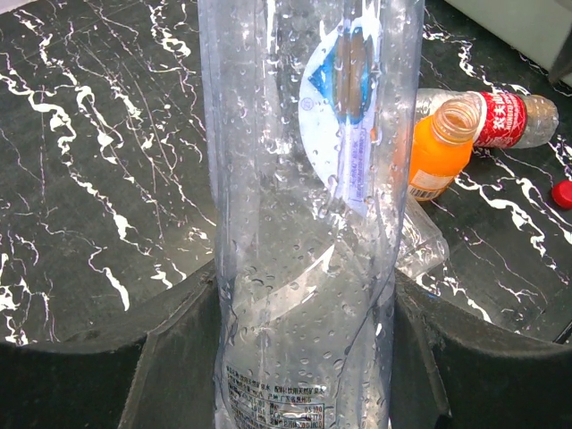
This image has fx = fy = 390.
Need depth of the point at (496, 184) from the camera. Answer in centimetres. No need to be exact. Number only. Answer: 44
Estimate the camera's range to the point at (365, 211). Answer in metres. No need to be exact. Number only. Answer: 0.10
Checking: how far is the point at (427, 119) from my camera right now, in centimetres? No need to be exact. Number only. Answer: 37
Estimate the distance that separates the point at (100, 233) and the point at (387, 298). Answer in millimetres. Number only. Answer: 362
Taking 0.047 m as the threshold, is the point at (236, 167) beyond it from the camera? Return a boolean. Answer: true
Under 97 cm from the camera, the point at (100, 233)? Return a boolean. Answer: true
